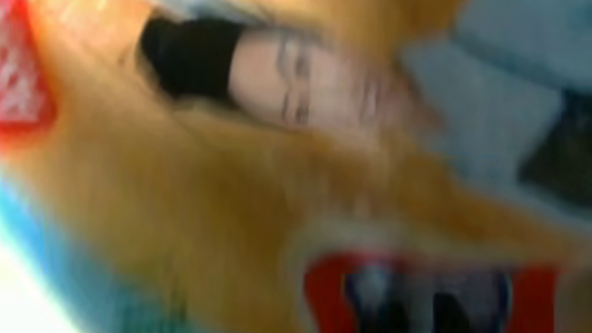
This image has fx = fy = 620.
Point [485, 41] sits 10.1 cm from the camera.
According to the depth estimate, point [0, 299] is 11.5 cm from the camera.
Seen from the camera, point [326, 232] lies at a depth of 11.2 cm.
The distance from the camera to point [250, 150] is 10.8 cm.
